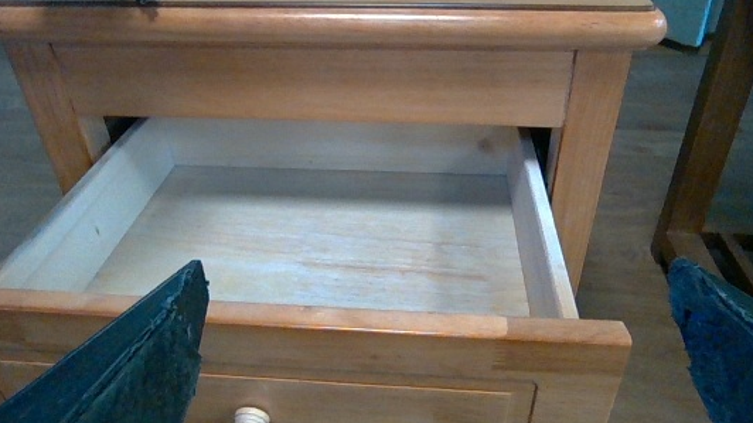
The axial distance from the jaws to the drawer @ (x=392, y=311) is 0.118 meters.
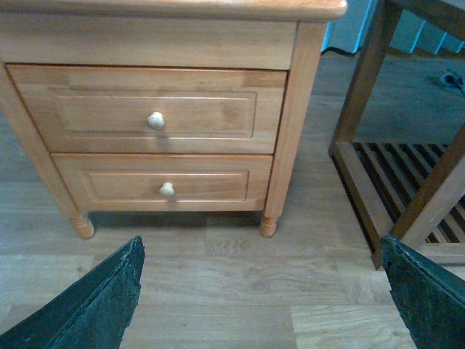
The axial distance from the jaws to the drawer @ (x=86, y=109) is 0.331 meters.
